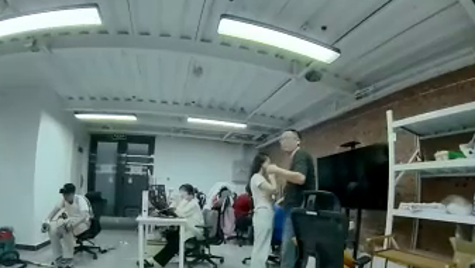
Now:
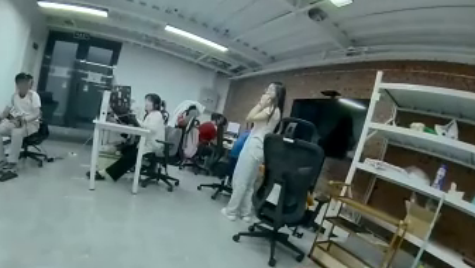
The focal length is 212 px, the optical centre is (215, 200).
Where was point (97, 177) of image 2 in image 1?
[146, 265]
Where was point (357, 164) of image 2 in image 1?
[392, 211]
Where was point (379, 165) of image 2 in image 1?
[414, 208]
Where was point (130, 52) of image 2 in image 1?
[164, 143]
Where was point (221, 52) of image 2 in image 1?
[243, 128]
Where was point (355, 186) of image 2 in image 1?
[399, 232]
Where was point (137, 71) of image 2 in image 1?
[173, 157]
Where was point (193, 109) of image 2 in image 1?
[225, 190]
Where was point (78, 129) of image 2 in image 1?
[127, 217]
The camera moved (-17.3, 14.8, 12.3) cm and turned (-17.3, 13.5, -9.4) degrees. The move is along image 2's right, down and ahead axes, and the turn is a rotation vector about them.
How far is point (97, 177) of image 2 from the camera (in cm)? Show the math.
In image 1: (146, 265)
Lens distortion: too large to triangulate
Depth ≈ 262.4 cm
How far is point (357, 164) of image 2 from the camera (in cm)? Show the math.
In image 1: (392, 211)
Lens distortion: too large to triangulate
Depth ≈ 188.2 cm
